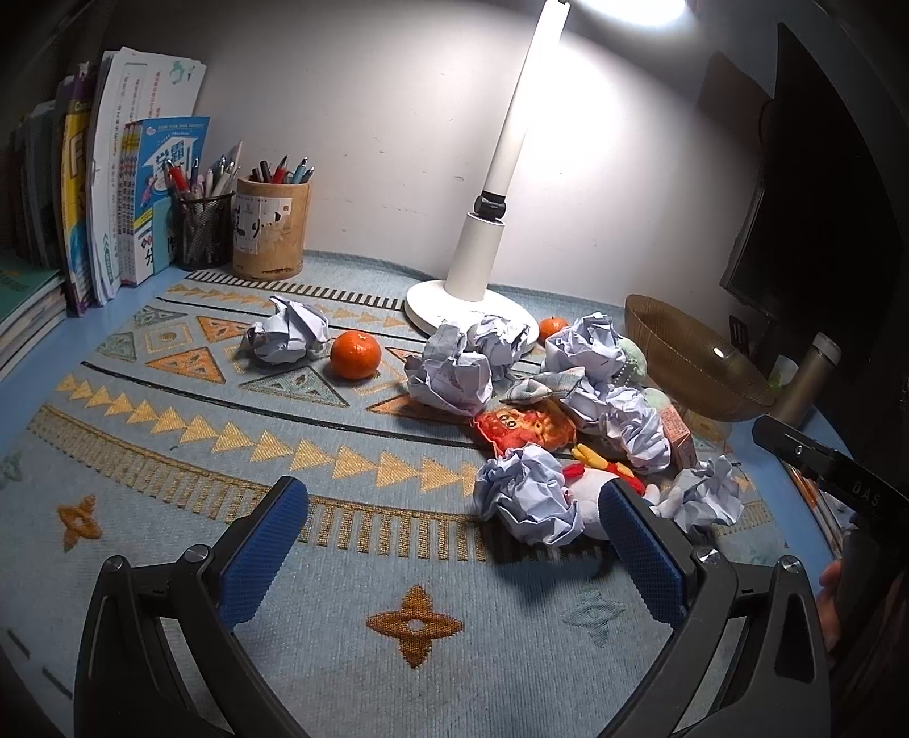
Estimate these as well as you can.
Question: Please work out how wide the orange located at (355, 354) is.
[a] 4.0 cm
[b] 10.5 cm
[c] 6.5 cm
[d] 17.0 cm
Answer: [a] 4.0 cm

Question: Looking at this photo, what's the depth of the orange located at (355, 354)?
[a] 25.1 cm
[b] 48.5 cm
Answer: [a] 25.1 cm

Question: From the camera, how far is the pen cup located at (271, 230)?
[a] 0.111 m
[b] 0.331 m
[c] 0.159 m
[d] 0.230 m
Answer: [b] 0.331 m

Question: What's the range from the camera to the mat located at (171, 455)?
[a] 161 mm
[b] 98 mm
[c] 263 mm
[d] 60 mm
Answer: [a] 161 mm

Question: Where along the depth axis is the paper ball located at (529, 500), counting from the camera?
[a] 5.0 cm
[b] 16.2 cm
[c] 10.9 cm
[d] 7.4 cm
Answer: [b] 16.2 cm

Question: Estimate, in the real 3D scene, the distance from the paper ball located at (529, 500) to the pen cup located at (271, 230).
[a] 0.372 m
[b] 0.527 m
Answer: [a] 0.372 m

